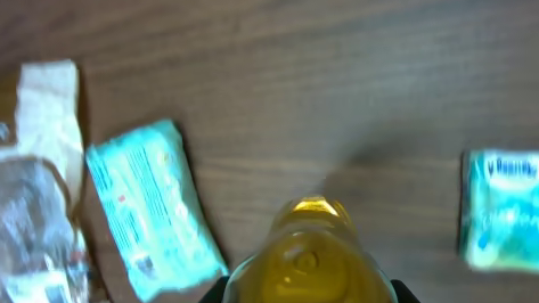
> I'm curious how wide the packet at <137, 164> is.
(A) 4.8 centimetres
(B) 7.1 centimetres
(B) 7.1 centimetres
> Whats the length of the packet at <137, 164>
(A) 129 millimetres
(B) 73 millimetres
(A) 129 millimetres
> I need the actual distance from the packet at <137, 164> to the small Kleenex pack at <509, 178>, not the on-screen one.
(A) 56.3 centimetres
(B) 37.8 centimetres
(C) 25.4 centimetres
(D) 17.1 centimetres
(C) 25.4 centimetres
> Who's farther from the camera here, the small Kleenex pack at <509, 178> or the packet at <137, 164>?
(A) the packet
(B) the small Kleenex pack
(A) the packet
